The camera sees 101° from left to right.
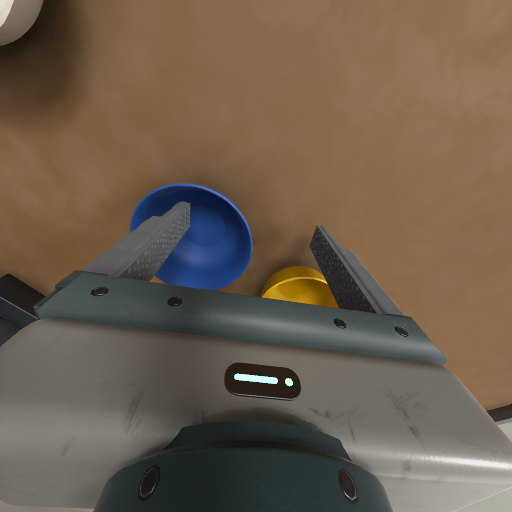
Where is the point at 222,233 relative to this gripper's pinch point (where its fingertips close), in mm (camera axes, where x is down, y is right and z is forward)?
(5, -34, 26)

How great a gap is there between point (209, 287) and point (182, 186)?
10.2cm

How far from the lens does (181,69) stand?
0.167 m

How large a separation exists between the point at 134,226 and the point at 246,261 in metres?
0.102

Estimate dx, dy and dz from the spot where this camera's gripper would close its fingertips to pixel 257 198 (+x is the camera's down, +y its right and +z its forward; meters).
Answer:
(-0.030, 0.004, 0.013)

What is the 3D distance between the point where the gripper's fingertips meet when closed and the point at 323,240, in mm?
68

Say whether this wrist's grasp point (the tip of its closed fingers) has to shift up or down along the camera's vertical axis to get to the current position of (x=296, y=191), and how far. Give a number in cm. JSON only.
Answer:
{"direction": "up", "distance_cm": 3.7}

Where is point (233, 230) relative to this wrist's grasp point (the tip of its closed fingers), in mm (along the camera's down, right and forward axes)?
(2, -21, 18)

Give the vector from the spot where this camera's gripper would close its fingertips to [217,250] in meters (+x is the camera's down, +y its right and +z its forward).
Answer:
(0.023, -0.041, 0.032)

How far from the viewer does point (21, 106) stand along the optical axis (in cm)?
17.9

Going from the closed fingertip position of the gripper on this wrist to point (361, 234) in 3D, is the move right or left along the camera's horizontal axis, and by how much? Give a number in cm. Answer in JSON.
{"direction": "right", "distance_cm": 12.3}

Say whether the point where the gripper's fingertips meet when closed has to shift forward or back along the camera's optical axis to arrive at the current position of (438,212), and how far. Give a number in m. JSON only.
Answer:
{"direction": "forward", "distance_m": 0.022}

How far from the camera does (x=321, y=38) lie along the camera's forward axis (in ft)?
0.521

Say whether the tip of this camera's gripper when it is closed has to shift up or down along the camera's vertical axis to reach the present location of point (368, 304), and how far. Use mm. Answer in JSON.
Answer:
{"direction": "down", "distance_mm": 55}

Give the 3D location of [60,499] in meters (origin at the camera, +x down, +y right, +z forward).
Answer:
(0.060, -0.048, 0.052)

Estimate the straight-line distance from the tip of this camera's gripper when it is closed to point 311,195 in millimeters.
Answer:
70

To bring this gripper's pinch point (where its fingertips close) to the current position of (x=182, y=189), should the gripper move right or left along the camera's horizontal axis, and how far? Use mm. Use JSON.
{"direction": "left", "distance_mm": 64}

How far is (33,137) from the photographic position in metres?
0.190

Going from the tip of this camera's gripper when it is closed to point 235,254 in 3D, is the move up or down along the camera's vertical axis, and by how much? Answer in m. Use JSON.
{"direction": "down", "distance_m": 0.028}

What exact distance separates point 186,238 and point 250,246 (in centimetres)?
8.5
